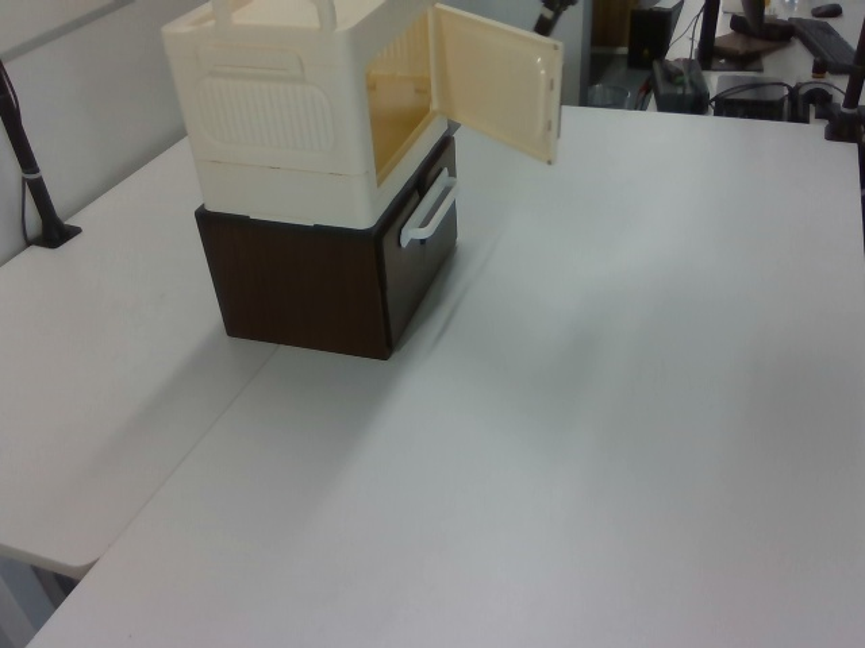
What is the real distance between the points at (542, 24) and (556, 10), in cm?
2.8
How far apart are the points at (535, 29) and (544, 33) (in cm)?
1.4
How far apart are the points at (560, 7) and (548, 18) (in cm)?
2.1
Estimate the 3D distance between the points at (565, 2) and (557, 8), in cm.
1.8
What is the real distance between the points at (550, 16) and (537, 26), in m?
0.023
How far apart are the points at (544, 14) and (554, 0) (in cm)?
4.1
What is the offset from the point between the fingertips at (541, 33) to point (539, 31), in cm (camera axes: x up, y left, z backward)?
-0.1, 0.3, 0.7
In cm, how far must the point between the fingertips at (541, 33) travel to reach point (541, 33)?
0.7
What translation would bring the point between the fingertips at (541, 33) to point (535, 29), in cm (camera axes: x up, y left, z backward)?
0.4, 0.8, 0.5
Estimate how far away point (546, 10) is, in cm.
108.0
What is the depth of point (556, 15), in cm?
108.3
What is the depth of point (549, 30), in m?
1.099
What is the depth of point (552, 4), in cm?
105.1
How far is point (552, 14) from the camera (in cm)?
108.0
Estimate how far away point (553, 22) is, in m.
1.091
